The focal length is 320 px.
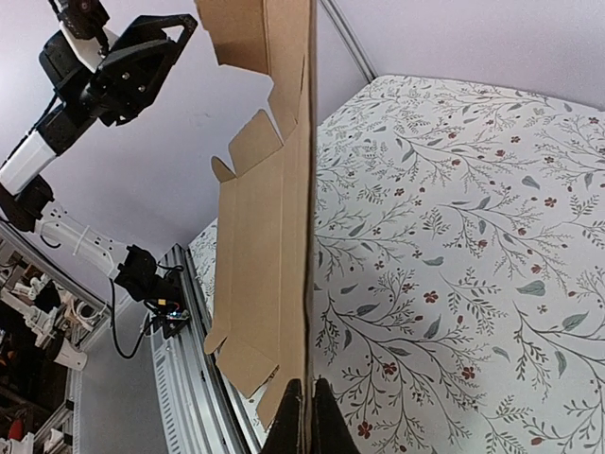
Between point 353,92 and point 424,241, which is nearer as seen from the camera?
point 424,241

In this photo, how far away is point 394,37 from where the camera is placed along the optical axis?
665 mm

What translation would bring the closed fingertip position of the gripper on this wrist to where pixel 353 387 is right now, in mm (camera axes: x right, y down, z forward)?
(54, 131, 238)

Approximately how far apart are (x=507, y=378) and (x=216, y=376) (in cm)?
40.2

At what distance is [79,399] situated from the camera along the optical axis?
62.0cm

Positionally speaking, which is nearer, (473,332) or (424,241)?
(473,332)

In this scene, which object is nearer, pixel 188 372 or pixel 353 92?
pixel 188 372

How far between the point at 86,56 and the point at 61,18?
51mm

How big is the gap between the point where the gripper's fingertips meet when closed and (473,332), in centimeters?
27.7

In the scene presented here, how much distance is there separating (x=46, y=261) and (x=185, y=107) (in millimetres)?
549

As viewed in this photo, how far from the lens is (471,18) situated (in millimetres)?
448

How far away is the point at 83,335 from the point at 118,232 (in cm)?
41.7

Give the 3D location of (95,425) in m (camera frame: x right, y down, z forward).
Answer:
(-0.467, 0.449, 0.522)

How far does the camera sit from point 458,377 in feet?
0.900

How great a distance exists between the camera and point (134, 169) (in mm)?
706

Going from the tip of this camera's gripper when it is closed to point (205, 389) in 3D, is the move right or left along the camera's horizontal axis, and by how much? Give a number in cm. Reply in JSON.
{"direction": "left", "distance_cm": 15.5}

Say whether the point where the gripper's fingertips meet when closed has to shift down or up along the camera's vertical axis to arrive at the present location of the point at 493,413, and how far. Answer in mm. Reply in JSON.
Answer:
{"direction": "down", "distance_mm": 124}

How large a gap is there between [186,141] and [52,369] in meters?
3.982

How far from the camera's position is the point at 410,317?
1.155ft

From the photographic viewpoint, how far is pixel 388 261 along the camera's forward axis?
423 millimetres

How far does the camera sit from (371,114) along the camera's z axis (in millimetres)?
707

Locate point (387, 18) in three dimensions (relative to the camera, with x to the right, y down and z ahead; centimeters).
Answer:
(19.3, -48.0, 62.8)

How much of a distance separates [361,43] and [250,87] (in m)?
0.333

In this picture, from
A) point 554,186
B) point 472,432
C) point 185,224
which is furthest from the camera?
point 185,224

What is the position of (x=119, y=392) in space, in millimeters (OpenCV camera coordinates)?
(-399, 362, 553)

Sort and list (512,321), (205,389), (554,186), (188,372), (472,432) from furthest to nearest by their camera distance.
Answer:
(188,372) > (205,389) > (554,186) > (512,321) > (472,432)

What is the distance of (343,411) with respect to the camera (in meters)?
0.309
